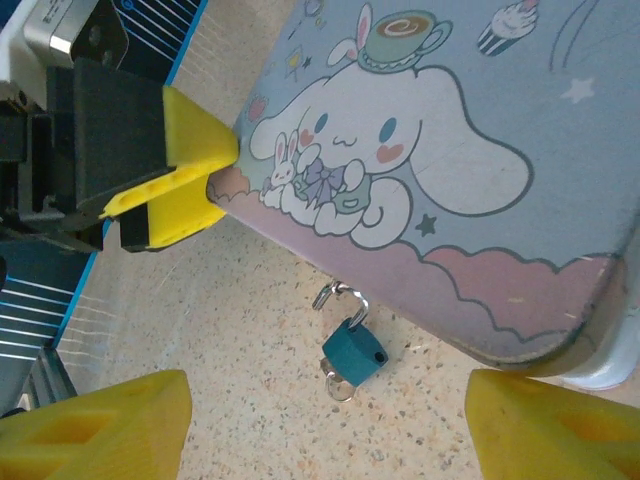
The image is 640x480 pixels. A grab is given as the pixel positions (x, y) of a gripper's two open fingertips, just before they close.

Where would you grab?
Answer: [[329, 369], [391, 324]]

